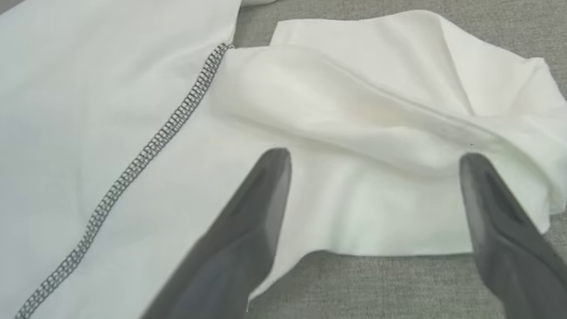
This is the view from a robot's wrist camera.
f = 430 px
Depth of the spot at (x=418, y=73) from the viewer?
0.196 m from the camera.
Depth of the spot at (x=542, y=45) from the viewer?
0.192 m from the camera.
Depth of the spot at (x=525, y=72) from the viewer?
0.176 m from the camera.
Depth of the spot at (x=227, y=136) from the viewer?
0.218 m from the camera.
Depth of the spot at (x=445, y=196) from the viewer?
0.164 m from the camera.
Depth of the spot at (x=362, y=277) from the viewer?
0.167 m from the camera.
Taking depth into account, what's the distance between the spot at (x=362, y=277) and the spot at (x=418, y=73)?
Somewhere around 0.098 m.
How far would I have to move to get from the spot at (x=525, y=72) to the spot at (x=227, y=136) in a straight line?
Somewhere around 0.144 m.
